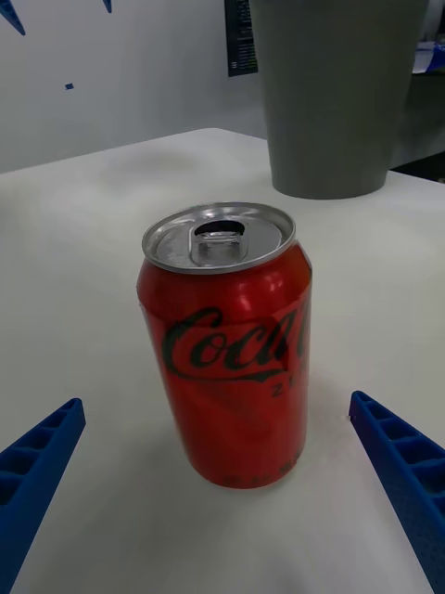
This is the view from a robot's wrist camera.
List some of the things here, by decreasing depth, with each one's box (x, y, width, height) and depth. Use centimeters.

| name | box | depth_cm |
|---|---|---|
| gray bin | [250, 0, 177, 199] | 38.5 |
| red soda can | [137, 202, 175, 286] | 11.0 |

